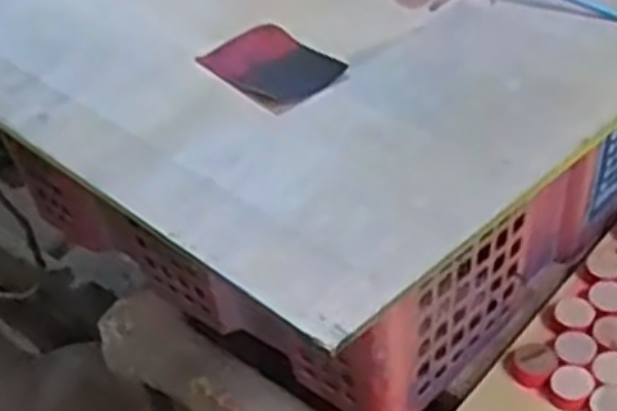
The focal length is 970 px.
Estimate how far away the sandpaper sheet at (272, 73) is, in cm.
42.1
